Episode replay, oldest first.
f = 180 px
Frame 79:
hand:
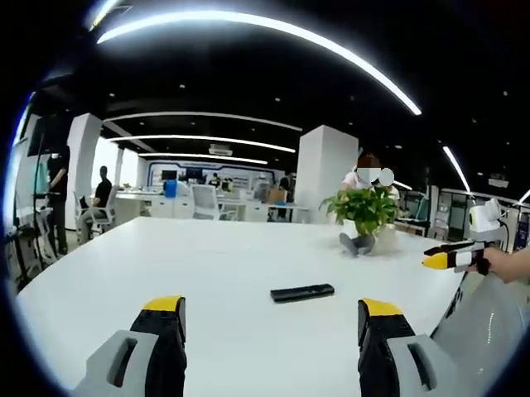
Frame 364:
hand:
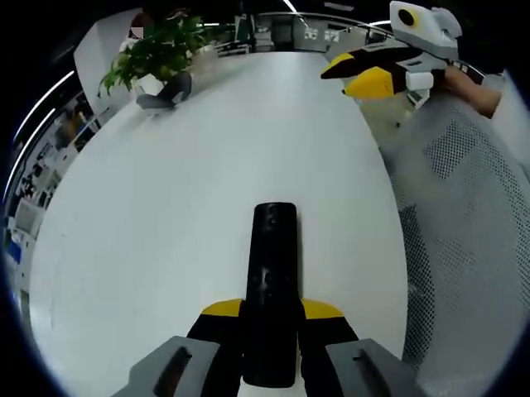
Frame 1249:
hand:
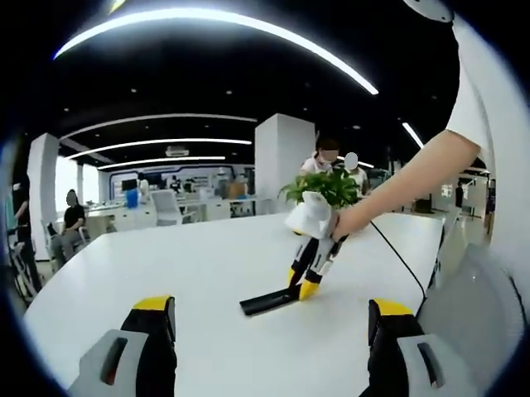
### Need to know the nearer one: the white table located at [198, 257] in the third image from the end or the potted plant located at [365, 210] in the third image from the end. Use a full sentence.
In the comparison between the white table located at [198, 257] in the third image from the end and the potted plant located at [365, 210] in the third image from the end, the closer to the camera is the white table.

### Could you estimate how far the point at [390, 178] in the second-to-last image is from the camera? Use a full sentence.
As far as I can tell, the point at [390, 178] in the second-to-last image is 7.5 inches from the camera.

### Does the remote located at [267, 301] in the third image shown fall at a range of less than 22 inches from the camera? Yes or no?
Yes.

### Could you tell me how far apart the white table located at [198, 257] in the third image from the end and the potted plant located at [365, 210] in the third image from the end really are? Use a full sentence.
The white table located at [198, 257] in the third image from the end and the potted plant located at [365, 210] in the third image from the end sit about 27.1 inches from each other.

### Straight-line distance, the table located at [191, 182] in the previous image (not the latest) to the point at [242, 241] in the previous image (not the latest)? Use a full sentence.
The distance separating the table located at [191, 182] in the previous image (not the latest) and the point at [242, 241] in the previous image (not the latest) is roughly 4.1 inches.

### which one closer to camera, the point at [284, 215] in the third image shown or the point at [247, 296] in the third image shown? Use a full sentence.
In the comparison between the point at [284, 215] in the third image shown and the point at [247, 296] in the third image shown, the closer to the camera is the point at [247, 296] in the third image shown.

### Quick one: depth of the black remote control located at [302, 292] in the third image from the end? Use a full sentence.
The black remote control located at [302, 292] in the third image from the end appears at a camera distance of 13.8 inches.

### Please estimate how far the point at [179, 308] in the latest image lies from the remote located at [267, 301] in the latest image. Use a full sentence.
A straight line from the point at [179, 308] in the latest image to the remote located at [267, 301] in the latest image would be 7.0 inches long.

